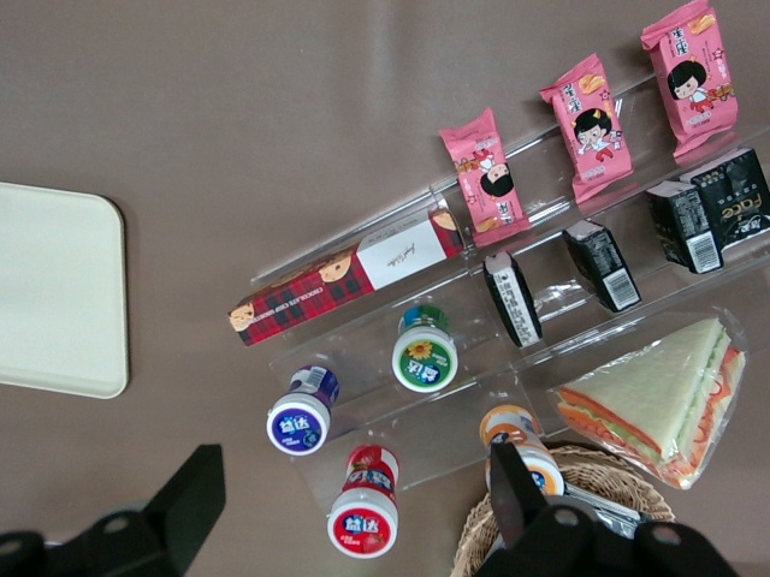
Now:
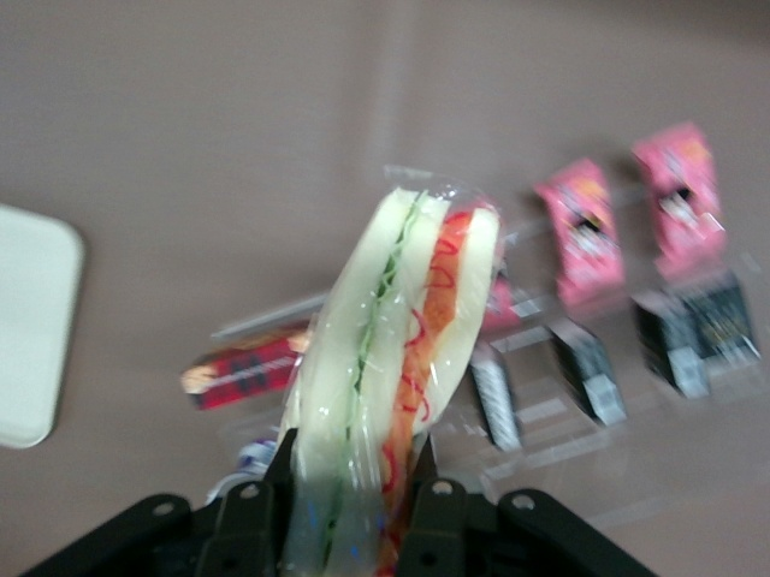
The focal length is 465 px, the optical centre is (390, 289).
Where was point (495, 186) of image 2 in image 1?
[501, 98]
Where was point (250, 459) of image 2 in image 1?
[300, 382]
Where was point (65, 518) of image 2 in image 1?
[154, 455]
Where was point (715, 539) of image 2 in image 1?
[752, 418]
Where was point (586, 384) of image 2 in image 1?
[606, 280]
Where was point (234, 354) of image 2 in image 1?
[271, 291]
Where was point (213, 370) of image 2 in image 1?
[256, 308]
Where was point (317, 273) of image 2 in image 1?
[338, 209]
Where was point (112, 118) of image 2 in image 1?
[124, 87]
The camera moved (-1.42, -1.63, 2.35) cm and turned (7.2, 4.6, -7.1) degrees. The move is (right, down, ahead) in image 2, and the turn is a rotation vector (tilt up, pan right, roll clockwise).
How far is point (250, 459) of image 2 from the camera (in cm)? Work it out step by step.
Same point in image 1: (300, 382)
Lens distortion: small
Without the rotation = (300, 382) rotated by (-7.2, -4.6, 7.1) degrees = (242, 432)
Shift in y = 432 - 459 = -27 px
Pixels from centre = 432 - 289 = 143 px
Depth = (focal length · move down - pixels from centre · move ahead) / shift = (465 · (-1.63) - 143 · 2.35) / (-27) = (-757.95 - 336.05) / (-27) = -1094 / (-27) = 40.5 cm
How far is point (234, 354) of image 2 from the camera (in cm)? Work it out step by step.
Same point in image 1: (271, 291)
Lens distortion: small
Without the rotation = (271, 291) rotated by (-7.2, -4.6, 7.1) degrees = (226, 333)
Shift in y = 333 - 354 = -21 px
Pixels from centre = 333 - 289 = 44 px
Depth = (focal length · move down - pixels from centre · move ahead) / shift = (465 · (-1.63) - 44 · 2.35) / (-21) = (-757.95 - 103.4) / (-21) = -861.35 / (-21) = 41.0 cm
